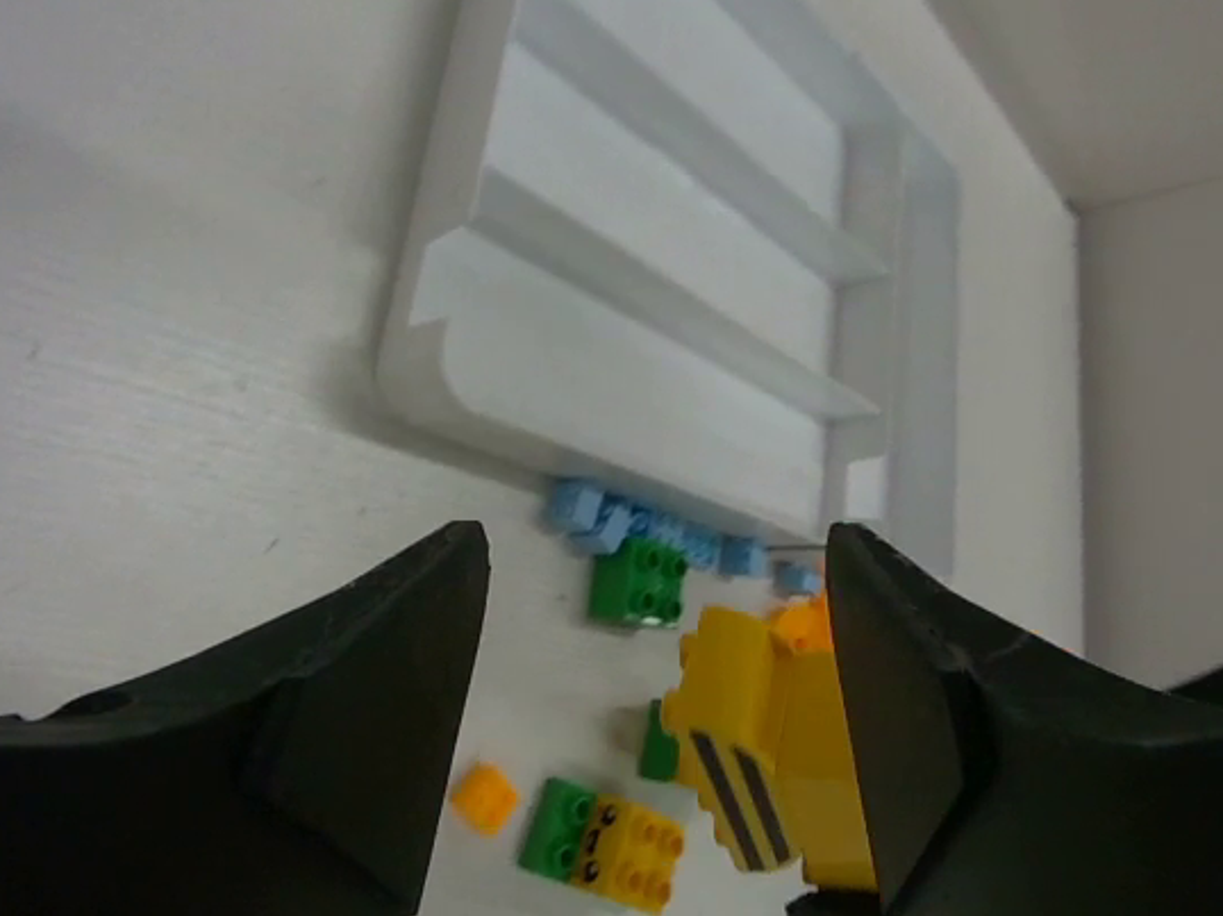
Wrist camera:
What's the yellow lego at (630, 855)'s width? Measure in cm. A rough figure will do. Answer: roughly 3 centimetres
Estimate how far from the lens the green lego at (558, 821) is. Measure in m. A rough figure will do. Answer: roughly 0.31 metres
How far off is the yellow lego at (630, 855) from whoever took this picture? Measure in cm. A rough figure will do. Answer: roughly 30 centimetres
